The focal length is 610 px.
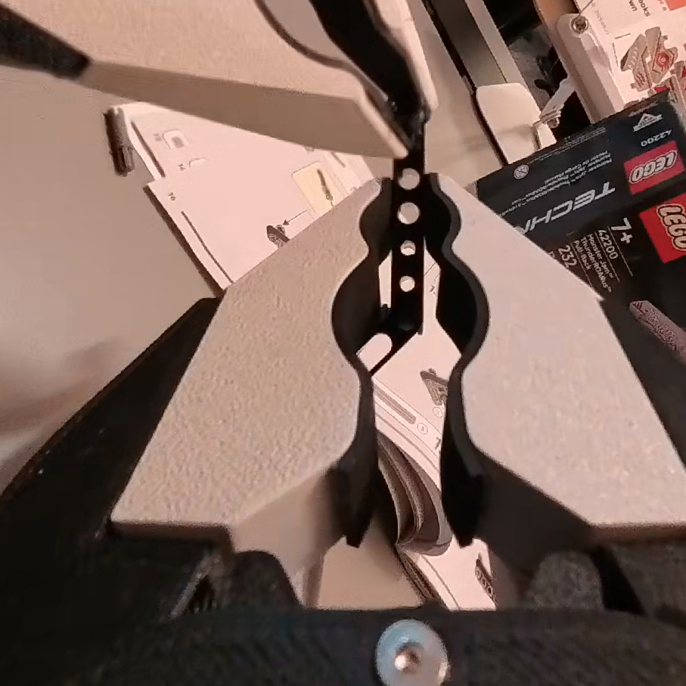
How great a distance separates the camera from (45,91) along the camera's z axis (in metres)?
0.195

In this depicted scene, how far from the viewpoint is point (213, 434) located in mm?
78

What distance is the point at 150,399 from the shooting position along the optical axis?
83 mm

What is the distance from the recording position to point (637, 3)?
0.368m

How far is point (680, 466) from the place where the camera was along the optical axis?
0.227ft

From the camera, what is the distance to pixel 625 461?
2.76 inches

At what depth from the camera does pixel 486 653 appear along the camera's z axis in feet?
0.179

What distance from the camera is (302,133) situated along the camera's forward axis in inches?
4.20

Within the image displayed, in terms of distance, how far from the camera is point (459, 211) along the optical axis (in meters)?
0.112
